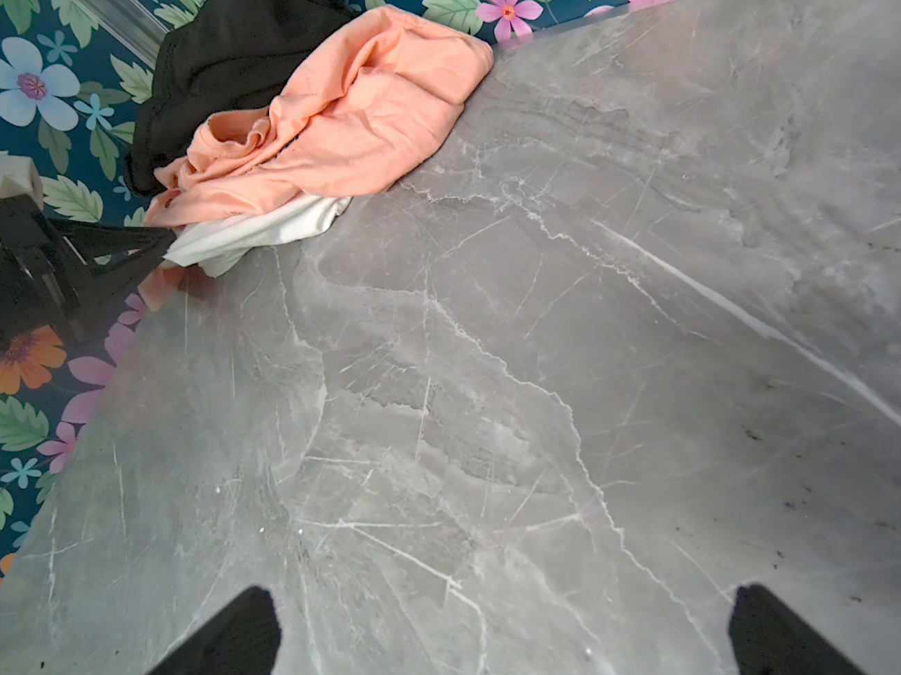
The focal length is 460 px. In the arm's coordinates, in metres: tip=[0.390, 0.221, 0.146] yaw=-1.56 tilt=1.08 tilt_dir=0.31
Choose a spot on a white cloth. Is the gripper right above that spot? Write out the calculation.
White cloth: pixel (210, 244)
Spot straight below the gripper: (645, 621)
Gap right in the image ≈ -0.327 m
Gap up in the image ≈ 0.287 m
Image right, in the arm's axes = (cos(yaw), sin(yaw)) = (cos(-1.56), sin(-1.56)) = (0.011, -1.000)
Image up, in the arm's axes = (-sin(yaw), cos(yaw)) = (1.000, 0.011)
Move = gap right · image right + gap up · image up = -0.327 · (0.011, -1.000) + 0.287 · (1.000, 0.011) = (0.283, 0.330) m
New position = tip + move = (0.390, 0.221) + (0.283, 0.330) = (0.673, 0.551) m
Distance to move = √(0.283² + 0.330²) = 0.435 m
Lined up (within 0.02 m)? 0.435 ≥ 0.02, so no
